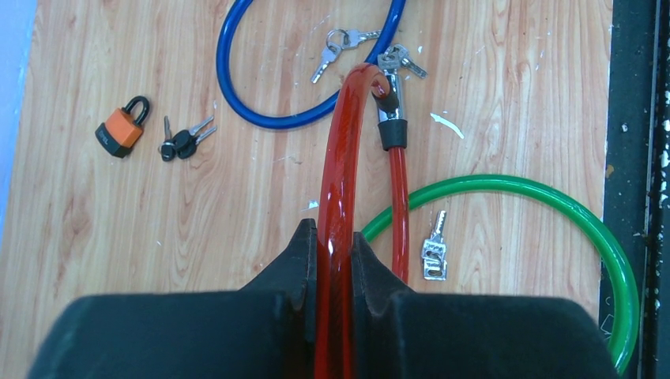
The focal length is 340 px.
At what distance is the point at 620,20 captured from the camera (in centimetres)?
24.5

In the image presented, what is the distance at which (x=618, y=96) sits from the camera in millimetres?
245

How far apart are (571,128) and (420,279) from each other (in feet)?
0.52

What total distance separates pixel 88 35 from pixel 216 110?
0.830 ft

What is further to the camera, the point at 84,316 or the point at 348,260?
the point at 348,260

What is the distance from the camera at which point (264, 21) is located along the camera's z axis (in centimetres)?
35.2

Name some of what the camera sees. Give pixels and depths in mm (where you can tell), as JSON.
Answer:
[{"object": "red cable lock", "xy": [341, 158]}, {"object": "silver key", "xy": [434, 253], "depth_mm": 269}]

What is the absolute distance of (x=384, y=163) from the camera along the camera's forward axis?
11.61 inches

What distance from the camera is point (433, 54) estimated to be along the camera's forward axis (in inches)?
11.33

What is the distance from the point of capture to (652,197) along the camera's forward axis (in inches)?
9.18

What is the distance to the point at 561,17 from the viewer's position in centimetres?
25.6

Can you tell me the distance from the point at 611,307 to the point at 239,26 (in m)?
0.41

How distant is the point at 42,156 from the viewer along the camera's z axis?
461 mm

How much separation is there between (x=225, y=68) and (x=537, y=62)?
0.949 feet

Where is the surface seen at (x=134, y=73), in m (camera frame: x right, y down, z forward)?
(-0.252, -0.147, 0.413)

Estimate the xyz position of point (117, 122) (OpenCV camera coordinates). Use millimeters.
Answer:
(-256, -81, 387)

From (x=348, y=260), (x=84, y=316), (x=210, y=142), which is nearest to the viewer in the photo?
(x=84, y=316)
